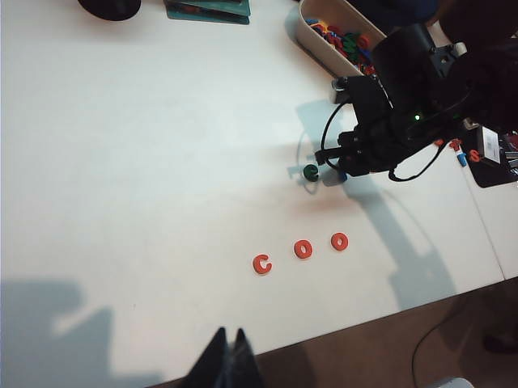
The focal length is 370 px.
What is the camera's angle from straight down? 29°
